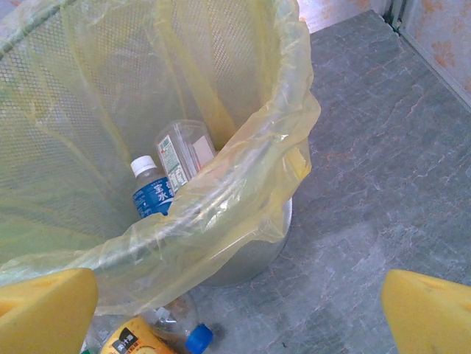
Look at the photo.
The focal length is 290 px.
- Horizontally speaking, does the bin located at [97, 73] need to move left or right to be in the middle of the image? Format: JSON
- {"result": "right"}
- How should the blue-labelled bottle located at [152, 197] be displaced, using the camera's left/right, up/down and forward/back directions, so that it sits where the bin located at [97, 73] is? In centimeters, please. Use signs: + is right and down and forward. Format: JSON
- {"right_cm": -3.2, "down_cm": -12.4, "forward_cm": -7.0}
